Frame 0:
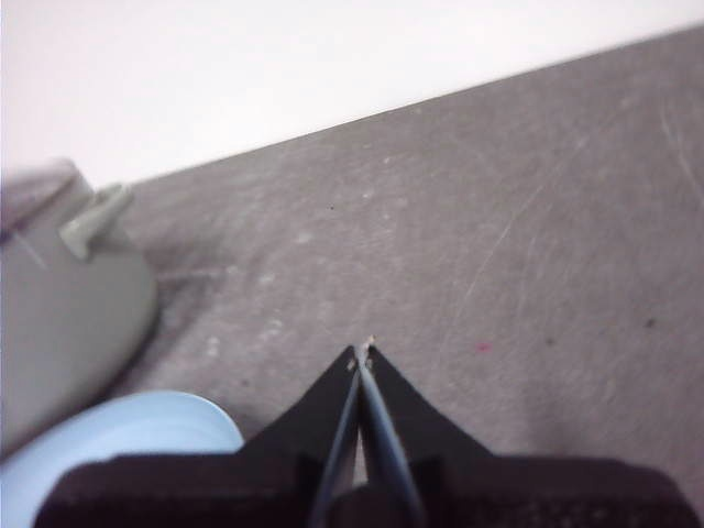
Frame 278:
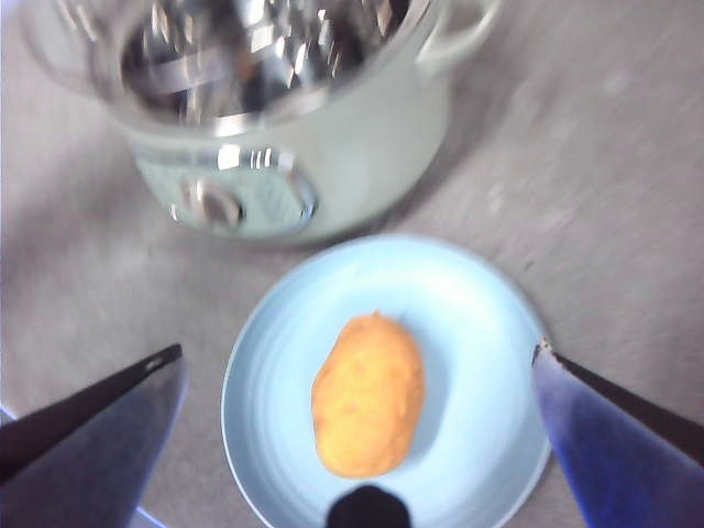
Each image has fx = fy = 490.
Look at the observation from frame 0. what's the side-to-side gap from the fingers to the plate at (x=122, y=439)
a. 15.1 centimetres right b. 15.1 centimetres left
b.
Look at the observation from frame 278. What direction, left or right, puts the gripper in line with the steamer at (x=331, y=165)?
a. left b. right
a.
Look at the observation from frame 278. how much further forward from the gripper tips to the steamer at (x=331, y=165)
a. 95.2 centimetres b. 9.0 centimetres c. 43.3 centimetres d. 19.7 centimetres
d.
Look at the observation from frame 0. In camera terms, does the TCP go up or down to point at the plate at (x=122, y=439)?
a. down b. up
a.
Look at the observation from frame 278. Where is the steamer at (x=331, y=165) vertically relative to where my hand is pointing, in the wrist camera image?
1.7 centimetres up
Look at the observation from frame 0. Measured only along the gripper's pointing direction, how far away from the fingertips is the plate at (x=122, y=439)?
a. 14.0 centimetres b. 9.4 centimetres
a.
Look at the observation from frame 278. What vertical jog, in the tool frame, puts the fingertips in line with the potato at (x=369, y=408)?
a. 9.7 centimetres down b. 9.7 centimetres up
a.
